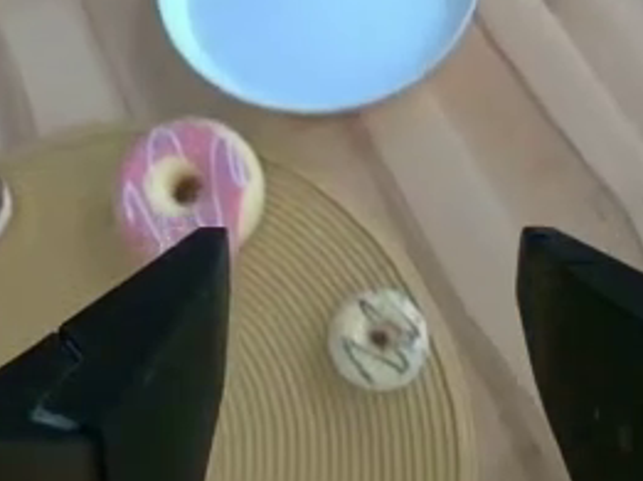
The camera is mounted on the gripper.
If the pale donut near 380,324 and the pink donut near 188,171 exchange spots in this image, where does the pale donut near 380,324 sit relative to the pink donut near 188,171, left or right?
left
The arm nudges the pale donut near 380,324 directly toward the pink donut near 188,171. In which image direction does the pale donut near 380,324 move, left or right?
left
